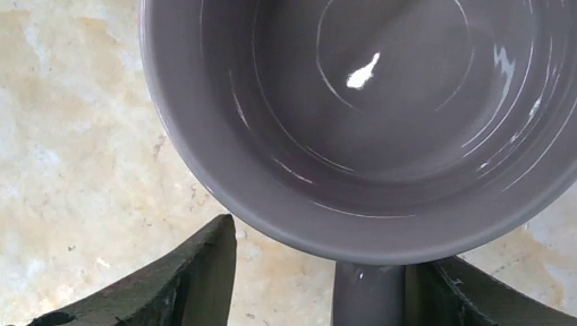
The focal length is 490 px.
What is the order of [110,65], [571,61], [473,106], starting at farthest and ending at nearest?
1. [110,65]
2. [473,106]
3. [571,61]

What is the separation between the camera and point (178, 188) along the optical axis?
200 mm

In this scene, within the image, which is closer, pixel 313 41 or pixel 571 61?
pixel 571 61

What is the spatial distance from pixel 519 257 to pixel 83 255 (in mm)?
178

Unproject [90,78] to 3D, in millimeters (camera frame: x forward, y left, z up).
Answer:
(198, 78, 33)

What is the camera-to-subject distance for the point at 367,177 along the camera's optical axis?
0.115 meters

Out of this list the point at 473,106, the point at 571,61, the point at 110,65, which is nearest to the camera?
the point at 571,61

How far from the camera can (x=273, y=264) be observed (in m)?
0.199

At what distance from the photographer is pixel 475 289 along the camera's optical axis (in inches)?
3.44

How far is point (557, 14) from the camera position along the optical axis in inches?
3.65

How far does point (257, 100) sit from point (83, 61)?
0.372 ft

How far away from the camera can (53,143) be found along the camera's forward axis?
0.676ft

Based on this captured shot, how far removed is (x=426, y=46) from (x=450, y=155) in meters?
0.026

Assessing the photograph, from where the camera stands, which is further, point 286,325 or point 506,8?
point 286,325

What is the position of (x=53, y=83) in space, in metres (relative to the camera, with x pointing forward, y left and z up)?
(0.201, 0.093, 0.032)

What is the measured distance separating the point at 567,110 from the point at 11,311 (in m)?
0.233

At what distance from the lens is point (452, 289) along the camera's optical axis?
8.7cm

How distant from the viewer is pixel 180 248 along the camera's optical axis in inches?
4.48

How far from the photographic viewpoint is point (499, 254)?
0.601ft

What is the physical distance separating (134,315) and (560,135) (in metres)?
0.078

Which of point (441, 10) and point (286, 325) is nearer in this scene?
point (441, 10)

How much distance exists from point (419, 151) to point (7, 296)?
198 millimetres

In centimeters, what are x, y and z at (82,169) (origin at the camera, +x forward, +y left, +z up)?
(20.6, 8.3, -0.2)
